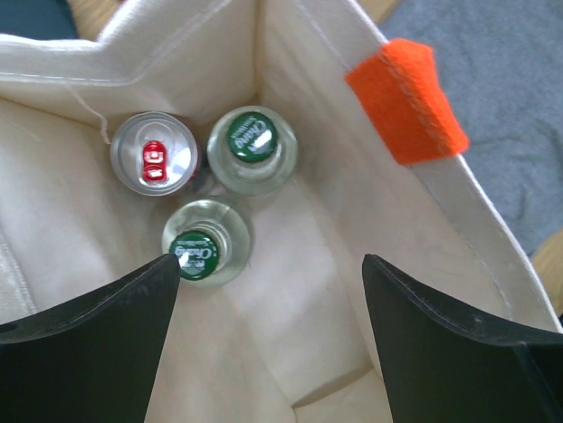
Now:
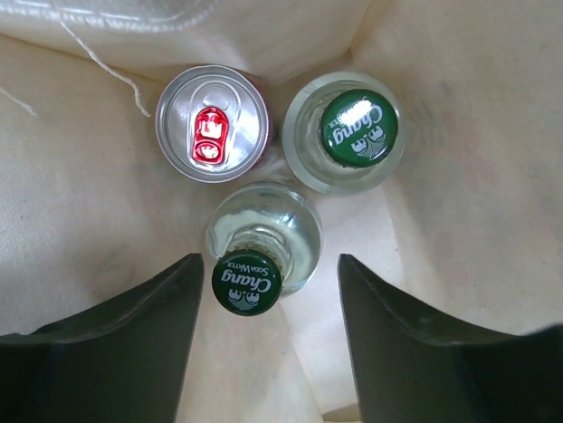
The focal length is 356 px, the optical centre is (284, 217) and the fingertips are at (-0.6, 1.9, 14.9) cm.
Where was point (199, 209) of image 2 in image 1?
[153, 225]
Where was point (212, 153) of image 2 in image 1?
[156, 174]
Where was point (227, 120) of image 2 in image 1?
[166, 149]
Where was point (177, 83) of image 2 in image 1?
[126, 127]
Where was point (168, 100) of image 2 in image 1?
[120, 140]
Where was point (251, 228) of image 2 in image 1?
[193, 223]
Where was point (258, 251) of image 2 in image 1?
[198, 231]
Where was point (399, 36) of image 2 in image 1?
[279, 79]
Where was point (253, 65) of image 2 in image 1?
[178, 107]
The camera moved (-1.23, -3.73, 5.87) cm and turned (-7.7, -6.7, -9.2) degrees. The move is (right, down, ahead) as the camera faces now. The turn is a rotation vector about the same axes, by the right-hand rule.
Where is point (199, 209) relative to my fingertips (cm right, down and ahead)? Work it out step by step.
Same point in image 1: (153, 225)
Lens distortion: small
Without the rotation = (153, 225) rotated by (7.7, 6.7, 9.2) degrees = (202, 160)
Disparity in y = 160 − 209 = -49 px
Pixels from centre = 160 − 217 = -57 px
Depth = (focal length × move down − pixels from centre × move ahead) / disparity = (356 × (-3.73) − (-57) × 5.87) / (-49) = (-1327.88 − (-334.59)) / (-49) = -993.29 / (-49) = 20.3 cm
Right of the camera = (x − centre x) × depth / focal length = (199 − 284) × 20.3 / 356 = -4.8 cm
Down from the camera = (y − centre y) × depth / focal length = (209 − 217) × 20.3 / 356 = -0.5 cm
From the fingertips = (right, down, depth) − fingertips = (-4.8, -0.5, 20.3) − (-0.6, 1.9, 14.9) = (-4.2, -2.4, 5.4) cm
Between the fingers? no
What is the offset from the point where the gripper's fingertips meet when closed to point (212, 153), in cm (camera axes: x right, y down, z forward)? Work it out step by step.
Same point in image 1: (156, 174)
Lens distortion: small
Without the rotation = (156, 174) rotated by (7.7, 6.7, 9.2) degrees = (210, 110)
Disparity in y = 110 − 153 = -43 px
Pixels from centre = 110 − 217 = -107 px
Depth = (focal length × move down − pixels from centre × move ahead) / disparity = (356 × (-3.73) − (-107) × 5.87) / (-43) = (-1327.88 − (-628.09)) / (-43) = -699.79 / (-43) = 16.3 cm
Right of the camera = (x − centre x) × depth / focal length = (212 − 284) × 16.3 / 356 = -3.3 cm
Down from the camera = (y − centre y) × depth / focal length = (153 − 217) × 16.3 / 356 = -2.9 cm
From the fingertips = (right, down, depth) − fingertips = (-3.3, -2.9, 16.3) − (-0.6, 1.9, 14.9) = (-2.7, -4.8, 1.4) cm
Between the fingers? no
